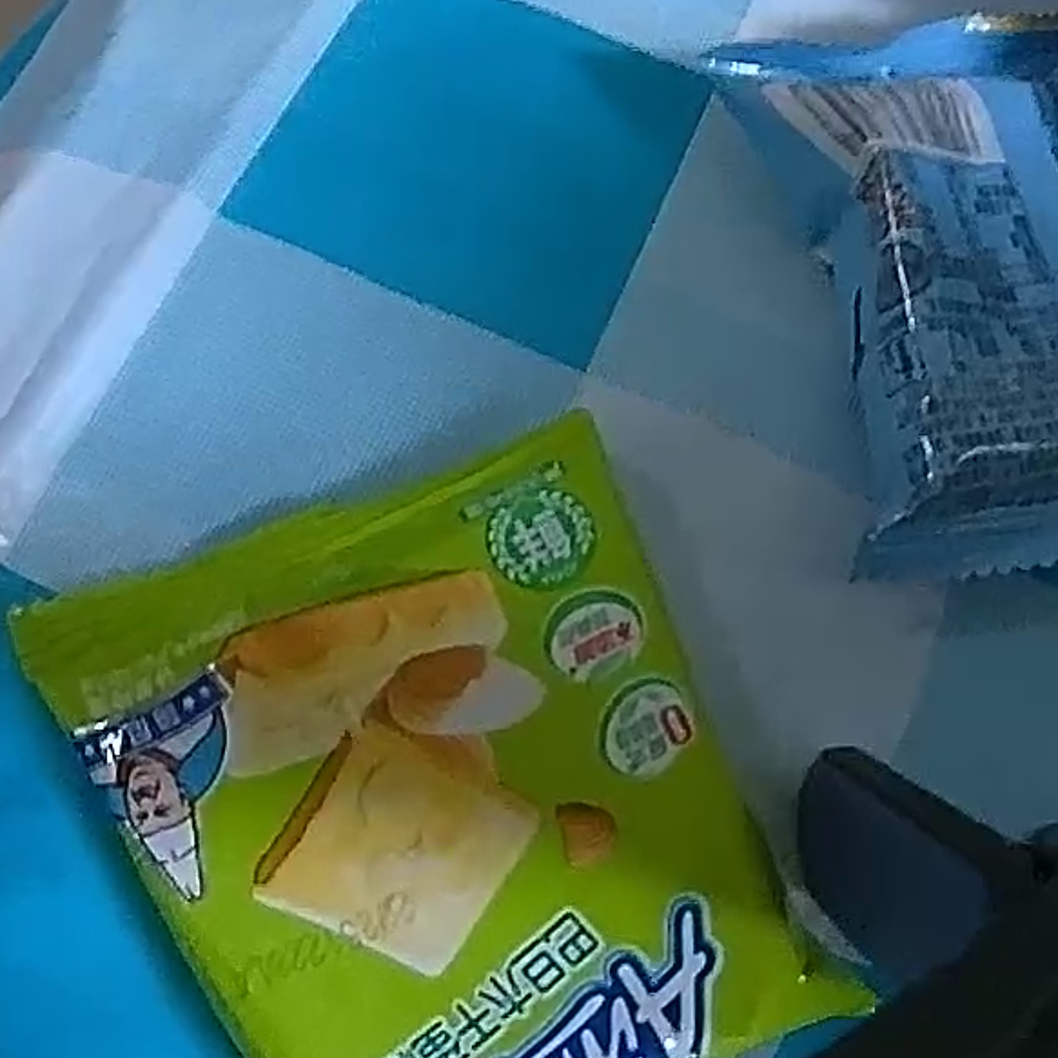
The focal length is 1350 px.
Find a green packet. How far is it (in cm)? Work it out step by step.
Location: (400, 750)
Edge pixels: (179, 937), (692, 689)
Apparent size = √((692 - 179)² + (937 - 689)²) = 570 px
Real size ≈ 6.3 cm
Distance from the camera = focal length × real size / apparent size = 1350 × 6.3 / 570 = 14.9 cm
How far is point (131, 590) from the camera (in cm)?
15.0
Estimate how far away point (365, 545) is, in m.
0.15
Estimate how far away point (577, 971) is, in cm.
13.8
